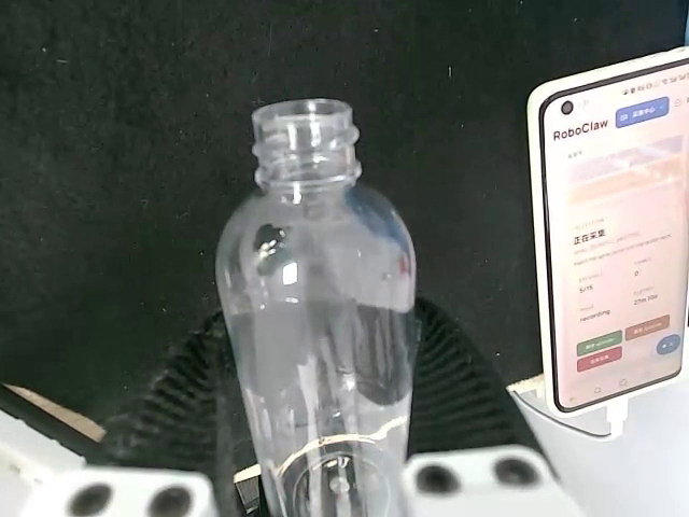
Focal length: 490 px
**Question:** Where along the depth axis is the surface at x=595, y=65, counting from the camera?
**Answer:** 189 mm

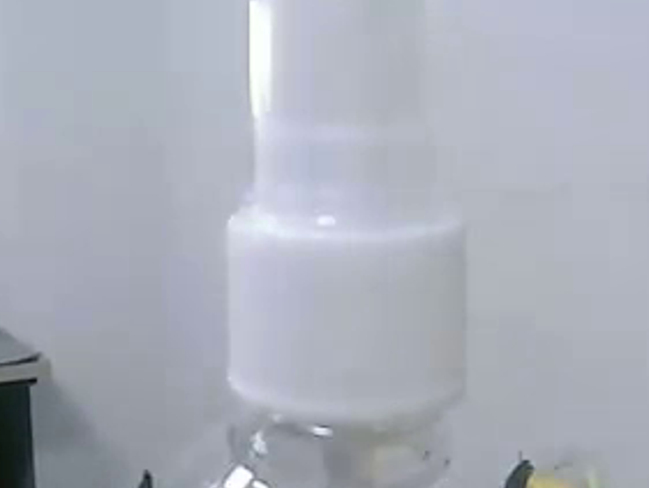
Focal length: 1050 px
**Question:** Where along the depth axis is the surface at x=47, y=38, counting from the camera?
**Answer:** 1745 mm

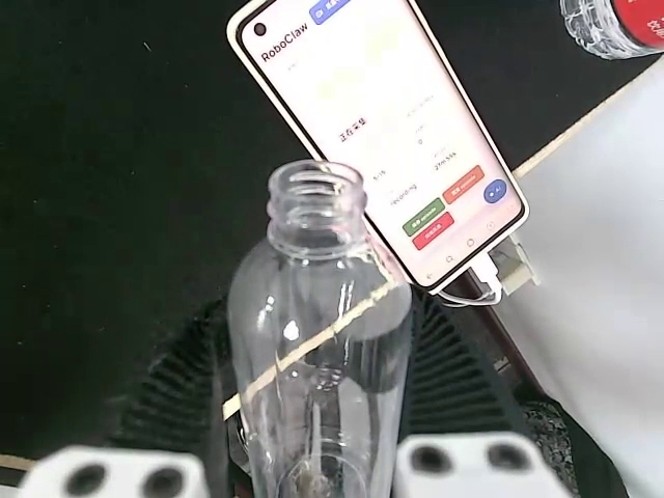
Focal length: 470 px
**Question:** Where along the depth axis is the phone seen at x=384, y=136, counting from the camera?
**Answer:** 220 mm

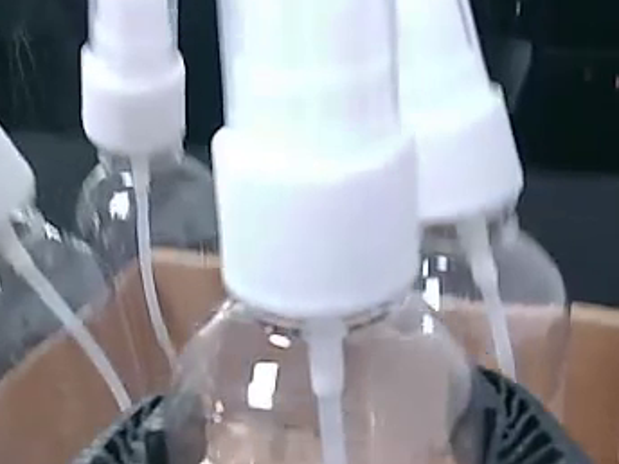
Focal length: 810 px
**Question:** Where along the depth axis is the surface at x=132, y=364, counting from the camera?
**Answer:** 204 mm

